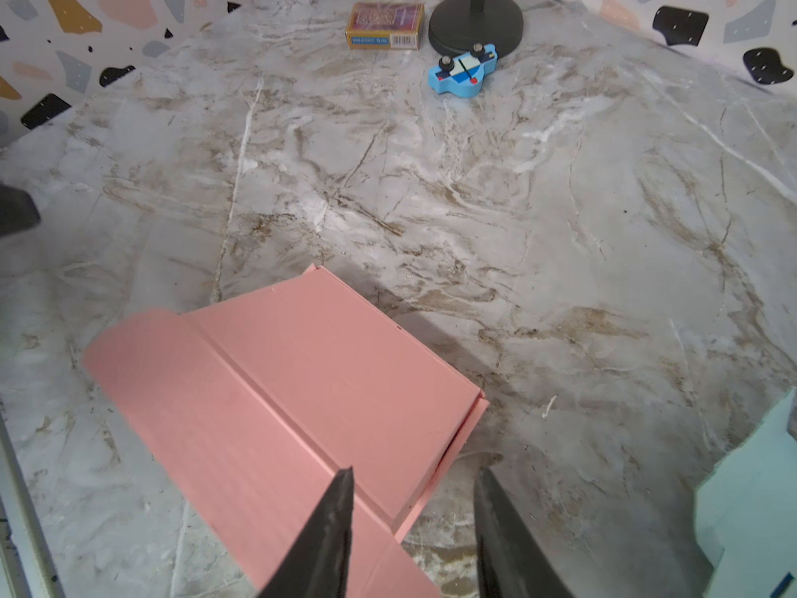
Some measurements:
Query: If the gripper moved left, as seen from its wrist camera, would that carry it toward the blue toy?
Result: no
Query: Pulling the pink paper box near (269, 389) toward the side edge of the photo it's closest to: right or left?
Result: left
